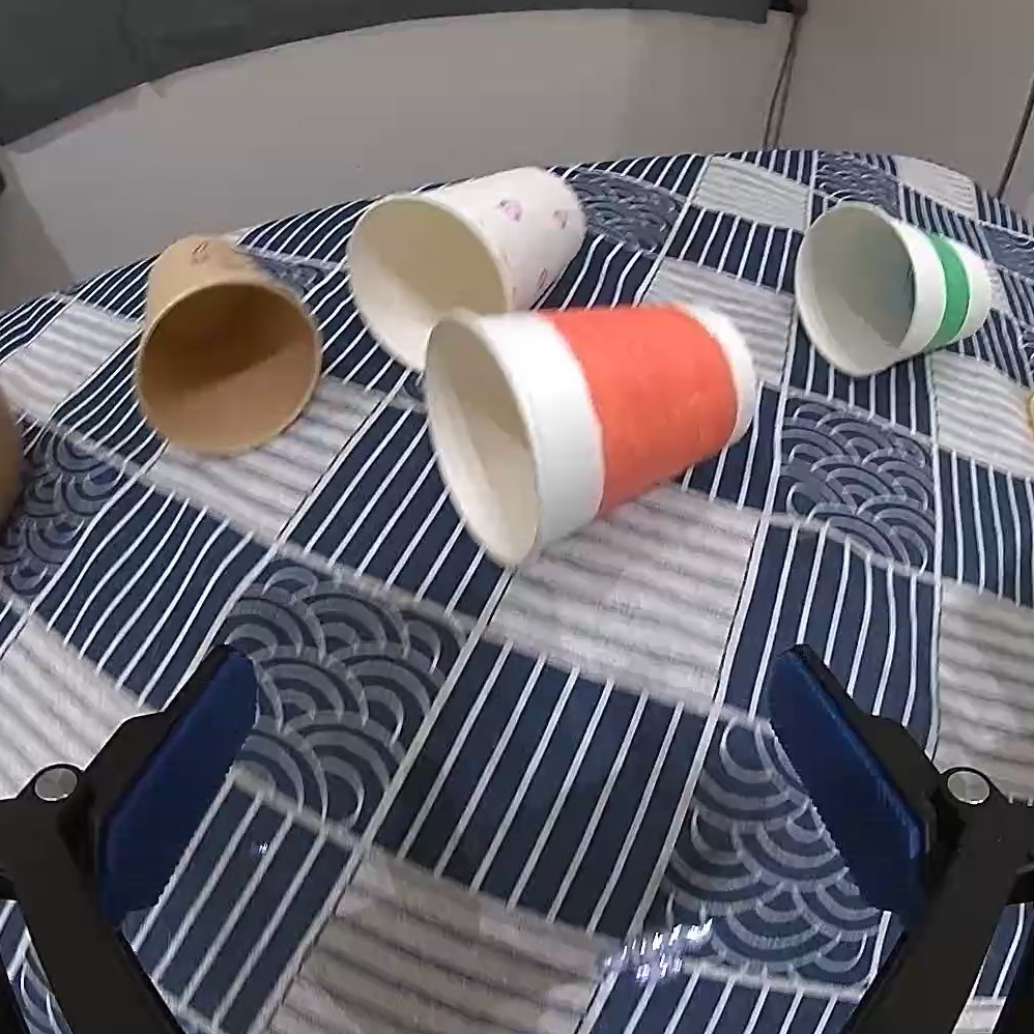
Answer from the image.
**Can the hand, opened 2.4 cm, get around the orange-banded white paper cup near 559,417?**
no

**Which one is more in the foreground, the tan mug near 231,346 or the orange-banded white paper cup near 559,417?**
The closer one is the orange-banded white paper cup.

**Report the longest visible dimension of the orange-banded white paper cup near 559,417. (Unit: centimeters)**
I'd put the orange-banded white paper cup near 559,417 at 10.2 cm.

